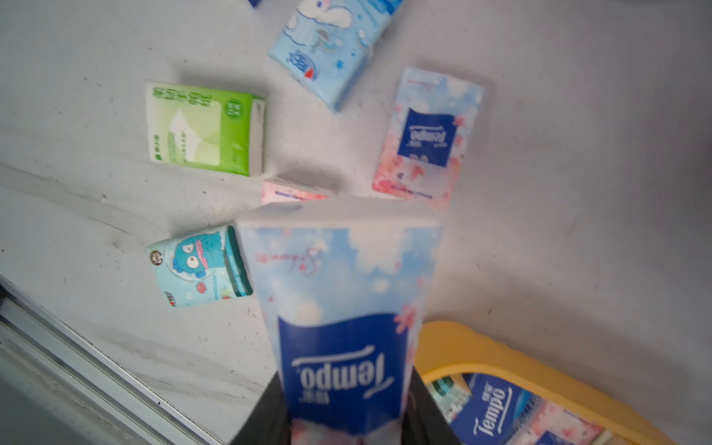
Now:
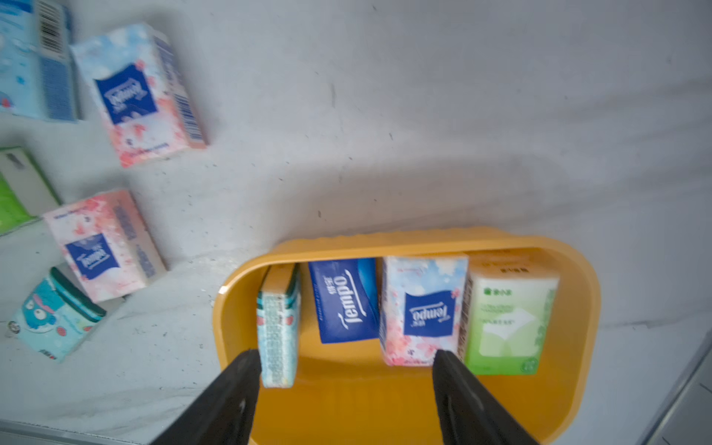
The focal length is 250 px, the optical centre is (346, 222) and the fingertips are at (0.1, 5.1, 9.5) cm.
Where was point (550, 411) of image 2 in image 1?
out of view
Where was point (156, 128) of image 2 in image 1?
[432, 179]
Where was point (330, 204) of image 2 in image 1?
[505, 310]
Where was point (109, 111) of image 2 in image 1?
[403, 141]
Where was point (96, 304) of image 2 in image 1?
[249, 281]
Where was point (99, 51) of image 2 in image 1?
[431, 88]
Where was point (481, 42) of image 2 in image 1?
out of view
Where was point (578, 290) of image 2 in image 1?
out of view
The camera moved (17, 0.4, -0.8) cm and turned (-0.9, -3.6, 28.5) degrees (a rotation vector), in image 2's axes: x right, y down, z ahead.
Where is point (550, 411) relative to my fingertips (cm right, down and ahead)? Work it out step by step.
In image 1: out of view, so can't triangulate
Depth ≈ 17.6 cm
Right of the camera ≈ 14.4 cm
Down from the camera ≈ 12.4 cm
Offset = (right, down, depth) − fingertips = (14.4, 12.4, 17.6) − (0.1, 5.1, 9.5) = (14.3, 7.3, 8.1) cm
Would the fingertips close on that exact spot? no
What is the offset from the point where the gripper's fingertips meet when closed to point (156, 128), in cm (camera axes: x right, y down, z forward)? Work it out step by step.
In image 1: (432, 179)
Lens distortion: small
Corrected for the turn = (432, 179) rotated by (0.9, 3.6, -28.5) degrees = (417, 134)
Disparity in x = 417 − 156 = 261 px
Pixels from centre = 417 − 346 = 71 px
Depth = (focal length × move right − pixels from centre × move ahead) ÷ disparity = (250 × 17 − 71 × (-0.8)) ÷ 261 = (4250 − (-56.8)) ÷ 261 = 4306.8 ÷ 261 = 16.5 cm
Right of the camera ≈ -12.6 cm
Down from the camera ≈ -5.8 cm
Offset = (right, down, depth) − fingertips = (-12.6, -5.8, 16.5) − (0.1, 5.1, 9.5) = (-12.7, -10.9, 7.0) cm
Would the fingertips close on that exact spot? no
